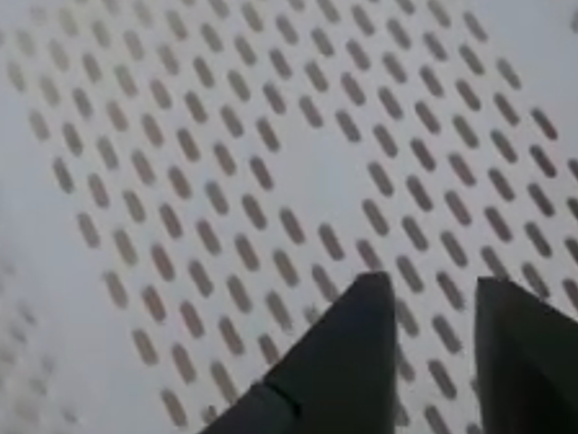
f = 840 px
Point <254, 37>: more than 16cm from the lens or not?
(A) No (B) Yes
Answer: (B)
